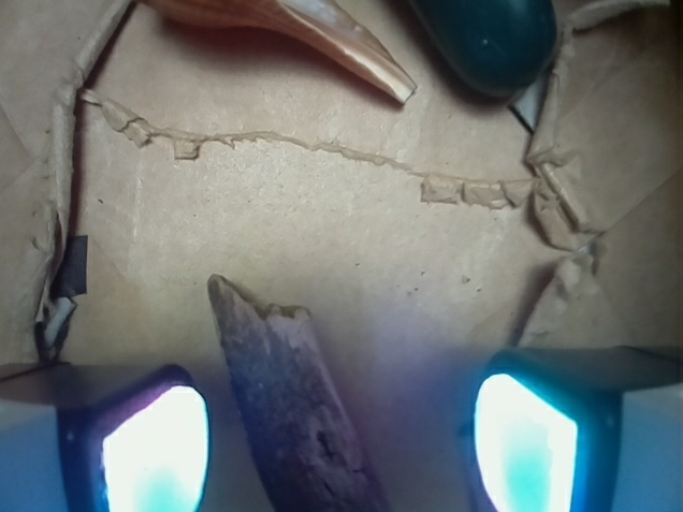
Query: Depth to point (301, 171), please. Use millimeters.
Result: Roughly 82mm.
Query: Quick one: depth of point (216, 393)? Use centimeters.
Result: Roughly 8.0cm.
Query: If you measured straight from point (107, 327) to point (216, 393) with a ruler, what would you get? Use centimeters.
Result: ~3.0cm
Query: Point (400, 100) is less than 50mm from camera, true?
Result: no
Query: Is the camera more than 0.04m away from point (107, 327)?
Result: yes
